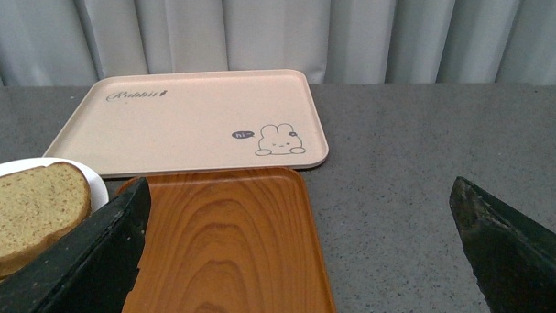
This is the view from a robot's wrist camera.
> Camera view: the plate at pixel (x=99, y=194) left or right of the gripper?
left
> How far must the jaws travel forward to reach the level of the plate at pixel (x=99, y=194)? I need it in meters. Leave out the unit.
0.214
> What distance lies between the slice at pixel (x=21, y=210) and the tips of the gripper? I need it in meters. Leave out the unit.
0.328
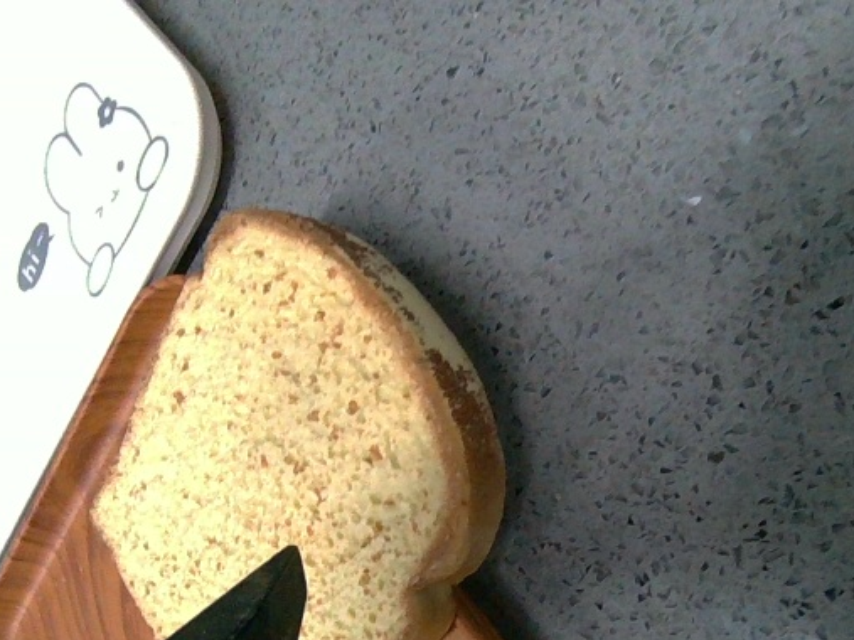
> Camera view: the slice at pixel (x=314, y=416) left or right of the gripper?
left
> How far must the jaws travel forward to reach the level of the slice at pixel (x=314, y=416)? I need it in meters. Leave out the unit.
0.051
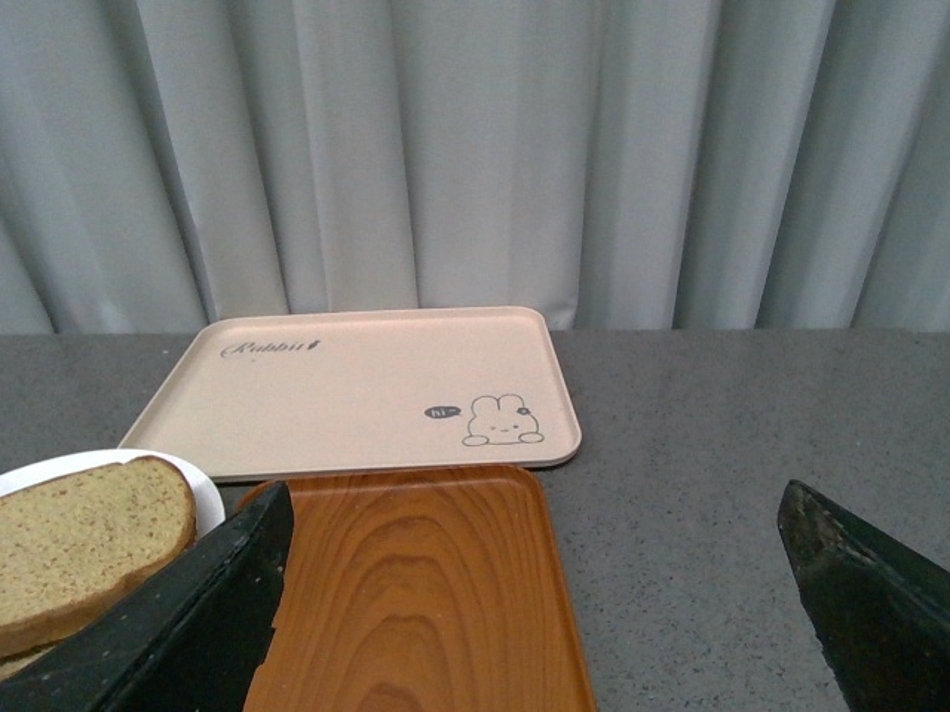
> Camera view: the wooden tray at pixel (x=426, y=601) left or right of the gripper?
left
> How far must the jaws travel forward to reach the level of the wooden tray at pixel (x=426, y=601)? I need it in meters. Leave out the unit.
0.164
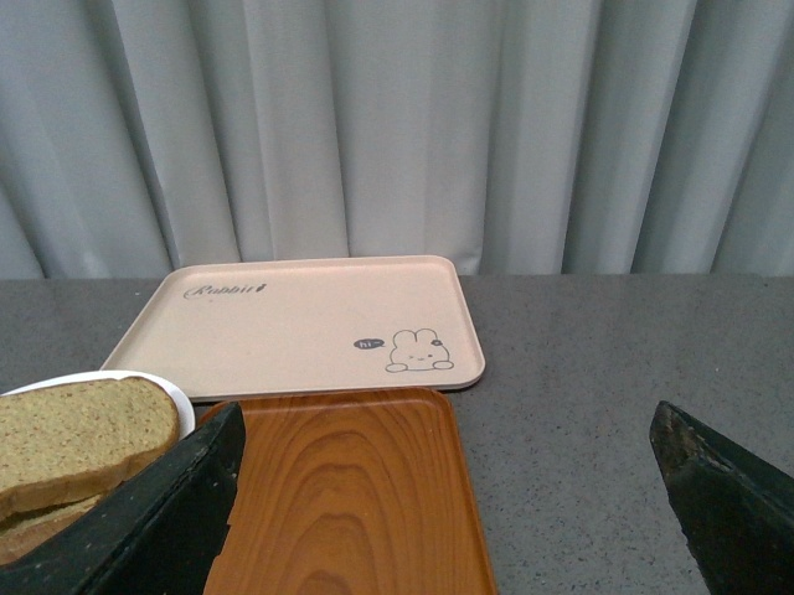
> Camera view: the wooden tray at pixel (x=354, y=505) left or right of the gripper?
left
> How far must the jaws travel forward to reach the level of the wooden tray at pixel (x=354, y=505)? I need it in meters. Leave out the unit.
0.161
